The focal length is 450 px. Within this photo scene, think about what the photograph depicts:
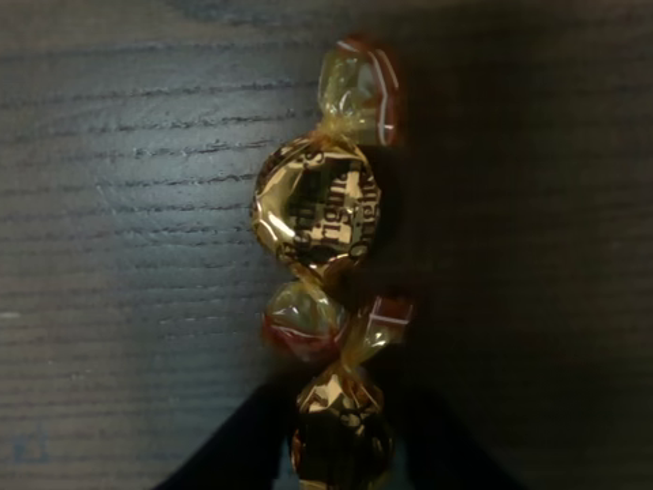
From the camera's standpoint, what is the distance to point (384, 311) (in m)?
0.078

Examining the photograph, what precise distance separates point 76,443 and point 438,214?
0.094 meters

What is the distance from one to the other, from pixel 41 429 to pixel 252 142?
0.080 meters

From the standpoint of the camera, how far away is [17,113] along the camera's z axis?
0.290 feet

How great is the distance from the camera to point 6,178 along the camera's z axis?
0.299ft

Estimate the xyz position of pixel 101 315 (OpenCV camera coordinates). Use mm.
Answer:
(-47, 15, 96)

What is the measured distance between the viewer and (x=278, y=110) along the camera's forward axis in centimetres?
8.5

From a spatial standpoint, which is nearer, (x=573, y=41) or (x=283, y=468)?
(x=573, y=41)

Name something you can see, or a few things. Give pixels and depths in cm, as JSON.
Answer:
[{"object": "held gold candy", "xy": [342, 434], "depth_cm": 8.0}]

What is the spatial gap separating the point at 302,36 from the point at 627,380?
0.095 metres

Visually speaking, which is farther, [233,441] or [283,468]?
[283,468]

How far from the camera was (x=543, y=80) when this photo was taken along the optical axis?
8.0 centimetres

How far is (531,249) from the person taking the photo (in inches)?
3.38

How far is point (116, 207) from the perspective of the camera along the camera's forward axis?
91mm

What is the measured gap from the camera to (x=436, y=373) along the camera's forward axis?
9.2 cm

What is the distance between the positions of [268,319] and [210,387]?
2.6cm

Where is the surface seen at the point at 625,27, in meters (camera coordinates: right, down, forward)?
(0.054, -0.039, 0.077)
